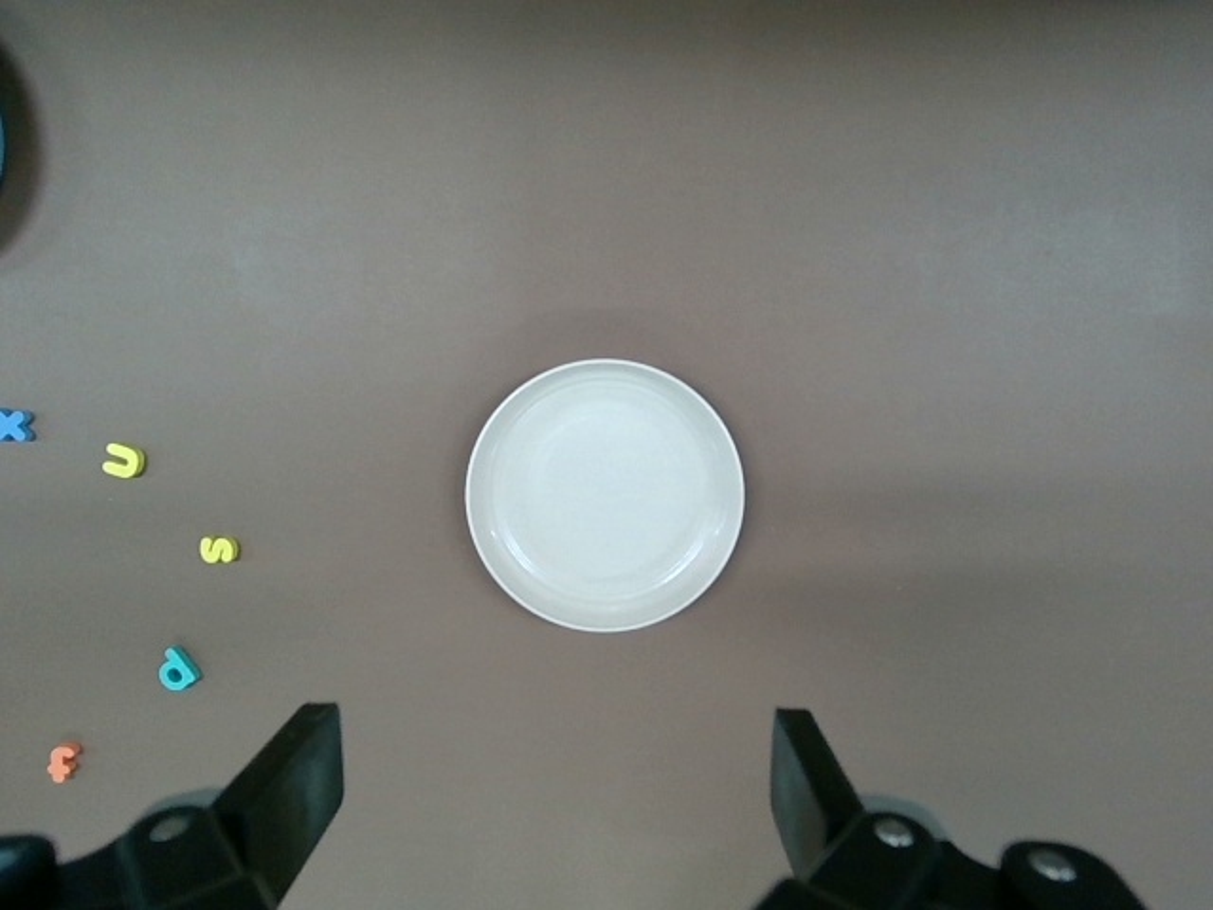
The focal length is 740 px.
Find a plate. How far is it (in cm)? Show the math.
Position in the image: (603, 493)
Edges: (465, 495), (743, 495)
Apparent size = 743 − 465 = 278 px
True size ≈ 20.0 cm
Distance from the camera = focal length × true size ÷ apparent size = 740 × 20.0 ÷ 278 = 53.2 cm
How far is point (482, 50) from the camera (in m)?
0.503
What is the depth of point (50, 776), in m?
0.581
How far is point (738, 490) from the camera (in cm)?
52.6
